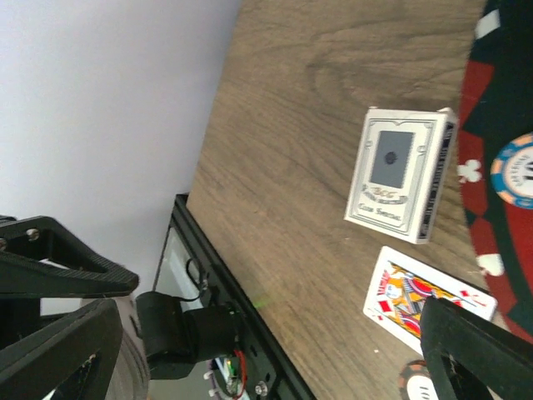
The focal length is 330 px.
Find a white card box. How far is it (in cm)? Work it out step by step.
Position in the image: (404, 145)
Edges: (383, 232), (415, 110)
Apparent size = √((415 - 383)² + (232 - 110)²) = 126 px
Real size ≈ 9.0 cm
Distance from the camera = focal length × real size / apparent size = 330 × 9.0 / 126 = 23.6 cm
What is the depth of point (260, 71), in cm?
42.3
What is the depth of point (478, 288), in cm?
20.4
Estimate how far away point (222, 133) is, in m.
0.497
